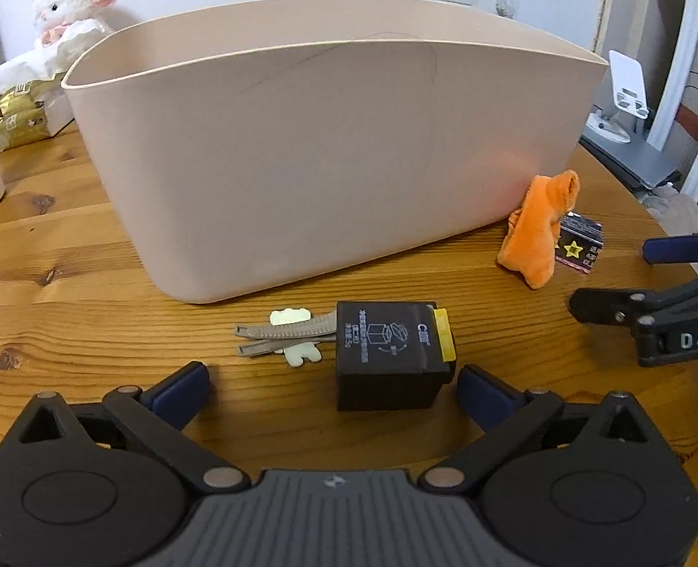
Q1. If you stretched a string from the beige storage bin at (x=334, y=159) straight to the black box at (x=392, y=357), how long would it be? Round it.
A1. Around 7 centimetres, point to point.

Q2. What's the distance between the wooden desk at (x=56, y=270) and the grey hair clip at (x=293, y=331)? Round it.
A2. Somewhere around 17 centimetres.

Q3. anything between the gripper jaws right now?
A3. a small box

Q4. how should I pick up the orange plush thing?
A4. pinch it gently, it's soft fabric

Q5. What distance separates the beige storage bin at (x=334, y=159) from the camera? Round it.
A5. I'd estimate 13 centimetres.

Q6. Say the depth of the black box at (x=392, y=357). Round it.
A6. About 13 centimetres.

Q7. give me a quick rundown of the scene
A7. A wooden tabletop has a big beige bin on it, with a small black box and a grey clip in front. A soft orange item sits by the bin's right side next to a small dark packet with a yellow star. Part of a second gripper-like tool pokes in from the right edge, and there's a white stand in the background.

